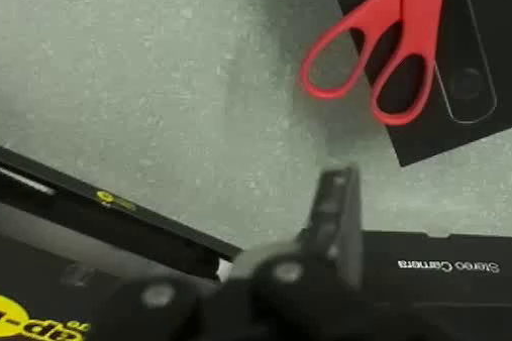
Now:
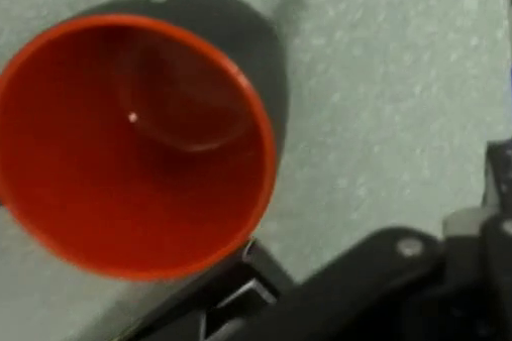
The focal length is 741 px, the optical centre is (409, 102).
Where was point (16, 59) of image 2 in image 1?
out of view
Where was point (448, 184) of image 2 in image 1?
[19, 15]
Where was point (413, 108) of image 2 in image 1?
out of view
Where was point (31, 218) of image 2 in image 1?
out of view
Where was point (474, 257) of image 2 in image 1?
on the gripper
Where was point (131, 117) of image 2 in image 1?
out of view
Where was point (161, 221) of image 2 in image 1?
out of view
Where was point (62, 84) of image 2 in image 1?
out of view
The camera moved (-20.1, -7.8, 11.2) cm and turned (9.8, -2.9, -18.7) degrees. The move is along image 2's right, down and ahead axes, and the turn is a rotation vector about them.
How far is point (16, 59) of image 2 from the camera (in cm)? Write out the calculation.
Match in image 1: out of view, so can't triangulate
Depth ≈ 21.7 cm
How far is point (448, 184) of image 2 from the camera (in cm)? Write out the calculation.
Match in image 1: (19, 15)
Lens distortion: small
With the camera's turn undone = (19, 15) rotated by (-9.8, 2.9, 18.7) degrees = (98, 31)
Disparity in x = 98 - 448 = -350 px
Pixels from centre = 98 - 409 = -311 px
Depth = (focal length · move right - pixels from centre · move ahead) / disparity = (741 · (-20.1) - (-311) · 11.2) / (-350) = (-14894.1 - (-3483.2)) / (-350) = -11410.9 / (-350) = 32.6 cm
